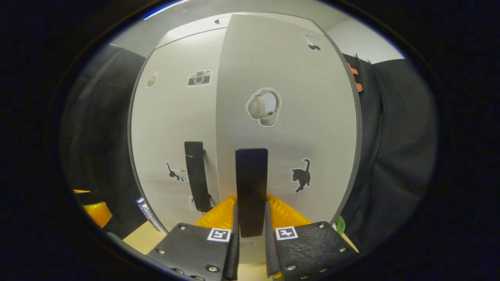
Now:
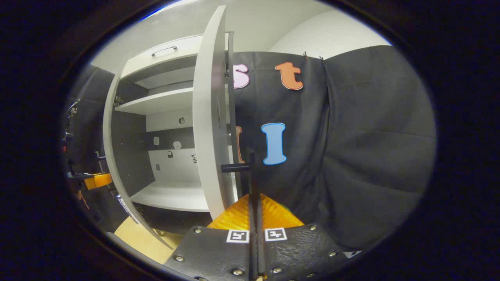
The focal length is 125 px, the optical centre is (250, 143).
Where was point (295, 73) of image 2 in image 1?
[354, 74]
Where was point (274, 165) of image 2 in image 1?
hidden
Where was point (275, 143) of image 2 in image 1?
hidden
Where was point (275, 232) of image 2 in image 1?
on the gripper
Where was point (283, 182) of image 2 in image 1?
hidden
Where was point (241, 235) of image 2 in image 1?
on the gripper
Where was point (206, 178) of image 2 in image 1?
moved
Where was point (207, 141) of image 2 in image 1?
moved
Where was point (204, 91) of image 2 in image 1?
moved
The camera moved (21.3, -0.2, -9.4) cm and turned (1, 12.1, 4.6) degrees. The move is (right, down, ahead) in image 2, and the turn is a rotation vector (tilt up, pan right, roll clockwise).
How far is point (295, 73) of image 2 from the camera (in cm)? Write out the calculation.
Match in image 1: (354, 74)
Lens distortion: too large to triangulate
Estimated depth ~ 72.3 cm
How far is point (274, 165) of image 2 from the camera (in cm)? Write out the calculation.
Match in image 1: hidden, so can't triangulate
Estimated depth ~ 77.7 cm
